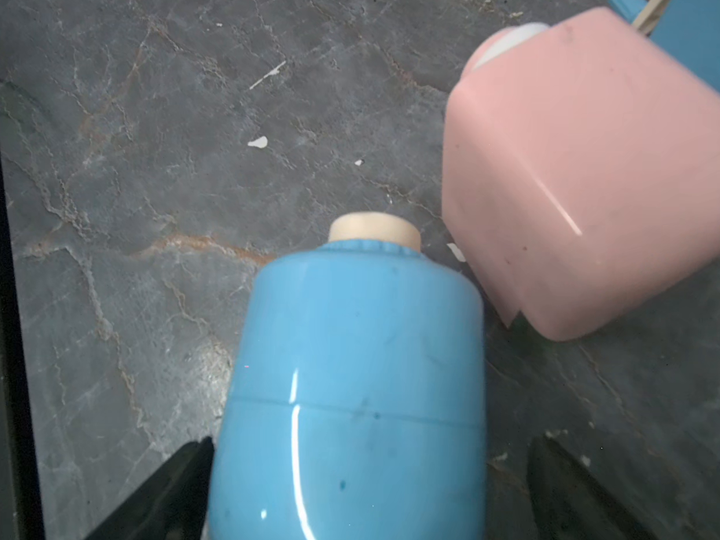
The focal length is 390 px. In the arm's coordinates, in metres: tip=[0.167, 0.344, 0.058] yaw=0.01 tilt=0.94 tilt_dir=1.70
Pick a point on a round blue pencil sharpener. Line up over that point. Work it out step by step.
Round blue pencil sharpener: at (350, 372)
Spot straight below the gripper: (374, 459)
Error right in the image ≈ 0.002 m
Error up in the image ≈ 0.014 m
Image right, in the arm's axes = (cos(yaw), sin(yaw)) = (cos(0.01), sin(0.01)) = (1.000, 0.010)
Image up, in the arm's axes = (-sin(yaw), cos(yaw)) = (-0.010, 1.000)
Move = error right × image right + error up × image up = 0.002 × (1.000, 0.010) + 0.014 × (-0.010, 1.000) = (0.002, 0.014) m
New position = tip + move = (0.167, 0.344) + (0.002, 0.014) = (0.169, 0.358) m
Length of the move = √(0.002² + 0.014²) = 0.014 m
Lined up to begin with (within 0.02 m)? 0.014 < 0.02, so yes
